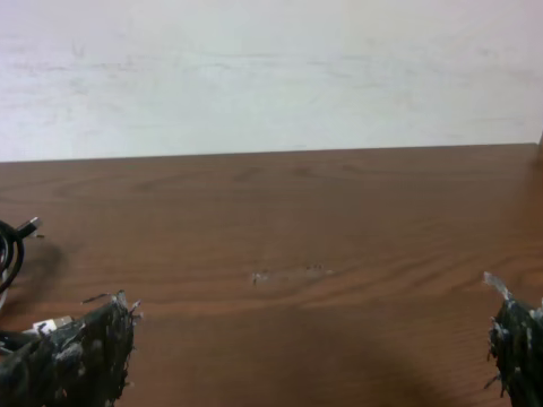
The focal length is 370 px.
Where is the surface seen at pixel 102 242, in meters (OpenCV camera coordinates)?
(-0.183, 0.042, 0.416)

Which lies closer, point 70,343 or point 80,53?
point 70,343

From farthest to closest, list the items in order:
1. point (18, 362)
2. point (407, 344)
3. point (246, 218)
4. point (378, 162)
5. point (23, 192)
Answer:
point (378, 162)
point (23, 192)
point (246, 218)
point (407, 344)
point (18, 362)

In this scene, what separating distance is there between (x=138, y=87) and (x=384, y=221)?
405mm

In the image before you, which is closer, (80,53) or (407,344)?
(407,344)

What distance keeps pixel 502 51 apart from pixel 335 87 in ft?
0.920

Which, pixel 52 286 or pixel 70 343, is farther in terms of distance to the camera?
pixel 52 286

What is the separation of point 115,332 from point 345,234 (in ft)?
1.140

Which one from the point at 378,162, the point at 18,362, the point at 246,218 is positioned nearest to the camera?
the point at 18,362

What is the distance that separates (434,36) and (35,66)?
1.922 feet

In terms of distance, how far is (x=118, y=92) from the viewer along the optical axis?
22.19 inches

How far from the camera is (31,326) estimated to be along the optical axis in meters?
0.318

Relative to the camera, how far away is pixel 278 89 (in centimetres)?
57.4

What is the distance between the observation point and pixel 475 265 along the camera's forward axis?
0.368 metres

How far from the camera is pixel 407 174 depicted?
54.8 centimetres

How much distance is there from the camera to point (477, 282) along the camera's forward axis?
1.136 feet

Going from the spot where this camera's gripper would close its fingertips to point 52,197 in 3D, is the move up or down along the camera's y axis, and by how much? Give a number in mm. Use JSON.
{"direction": "up", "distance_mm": 43}

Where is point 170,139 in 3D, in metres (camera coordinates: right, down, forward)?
(-0.161, -0.103, 0.606)

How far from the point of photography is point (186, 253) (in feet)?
1.303

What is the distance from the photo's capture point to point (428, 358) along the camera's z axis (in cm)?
27.7

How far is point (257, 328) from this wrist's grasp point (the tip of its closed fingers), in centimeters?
22.7

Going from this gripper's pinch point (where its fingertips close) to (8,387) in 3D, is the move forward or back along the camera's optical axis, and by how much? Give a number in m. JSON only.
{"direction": "back", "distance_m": 0.028}

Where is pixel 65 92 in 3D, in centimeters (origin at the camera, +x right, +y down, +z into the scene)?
(-29.9, -16.3, 55.9)

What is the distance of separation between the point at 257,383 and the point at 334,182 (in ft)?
1.066

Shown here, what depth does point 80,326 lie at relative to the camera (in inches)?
3.36

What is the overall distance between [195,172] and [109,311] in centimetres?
48.2

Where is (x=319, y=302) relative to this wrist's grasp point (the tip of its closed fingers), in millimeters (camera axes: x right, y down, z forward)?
(36, 56, 237)
